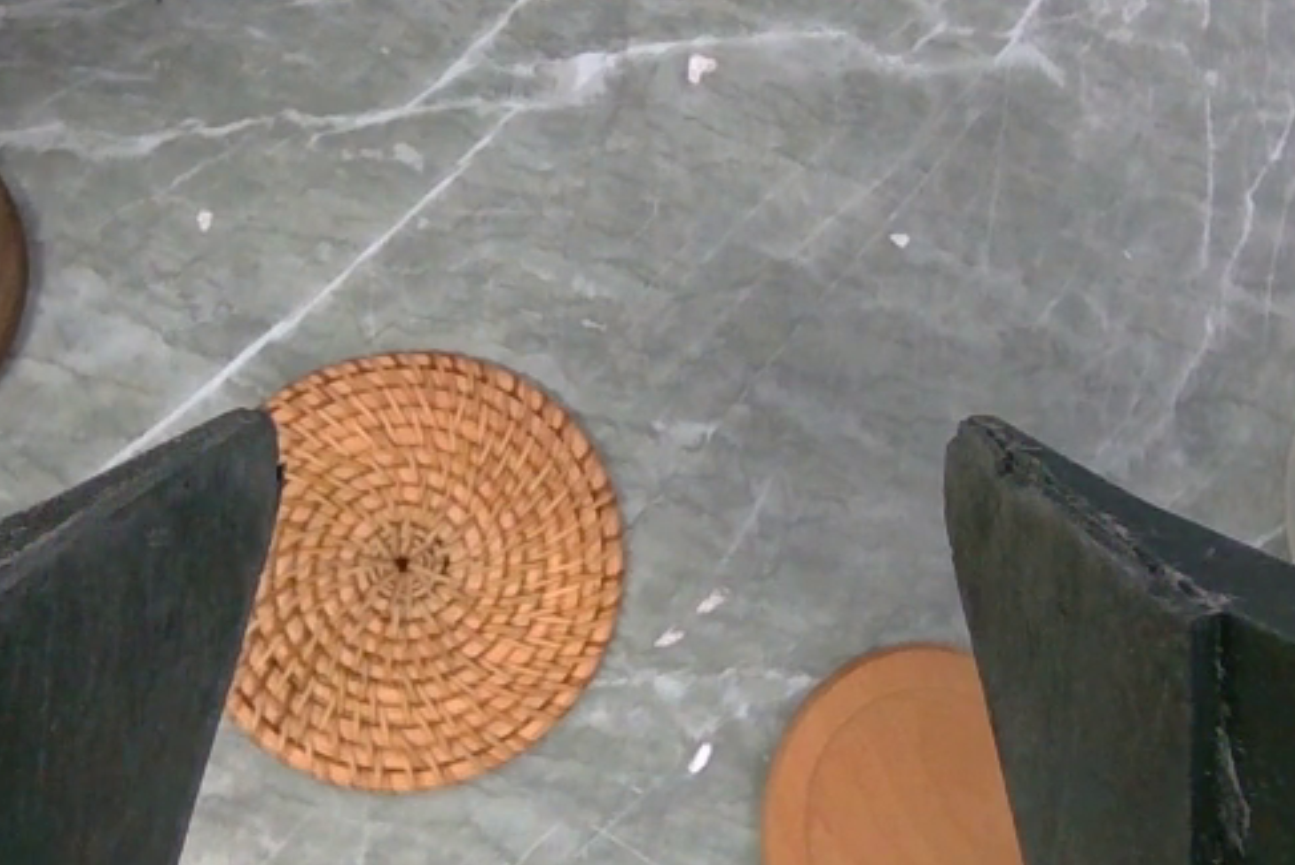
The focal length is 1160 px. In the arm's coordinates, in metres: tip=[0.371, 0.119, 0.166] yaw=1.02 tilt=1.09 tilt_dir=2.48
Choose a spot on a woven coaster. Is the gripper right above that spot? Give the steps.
Woven coaster: pixel (424, 568)
Where the gripper would land: (511, 490)
Offset right in the image ~ -0.021 m
Offset up in the image ~ -0.019 m
Image right, in the arm's axes = (cos(yaw), sin(yaw)) = (cos(1.02), sin(1.02)) = (0.523, 0.852)
Image up, in the arm's axes = (-sin(yaw), cos(yaw)) = (-0.852, 0.523)
Move = offset right * image right + offset up * image up = -0.021 * (0.523, 0.852) + (-0.019) * (-0.852, 0.523) = (0.005, -0.028) m
New position = tip + move = (0.371, 0.119) + (0.005, -0.028) = (0.376, 0.091) m
Length of the move = sqrt(0.005**2 + (-0.028)**2) = 0.028 m
Lined up (within 0.02 m)? 0.028 >= 0.02, so no
